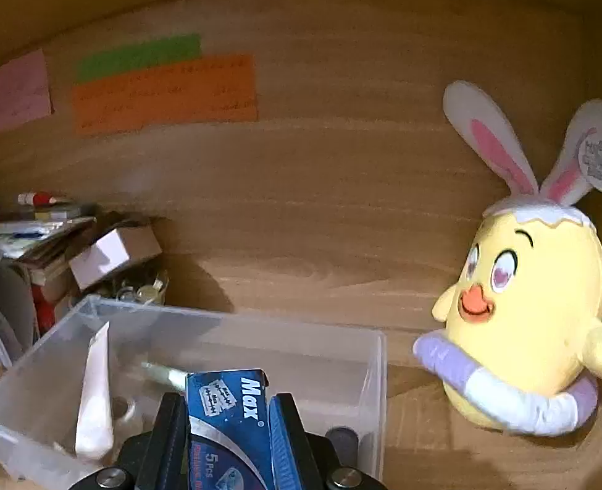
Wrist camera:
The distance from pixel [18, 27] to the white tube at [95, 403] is 38.2 cm.
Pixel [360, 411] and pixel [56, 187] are 41.7 cm apart.
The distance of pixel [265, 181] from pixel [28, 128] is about 30.3 cm.
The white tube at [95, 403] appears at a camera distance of 23.2 cm.
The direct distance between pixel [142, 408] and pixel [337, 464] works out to 25.8 cm.
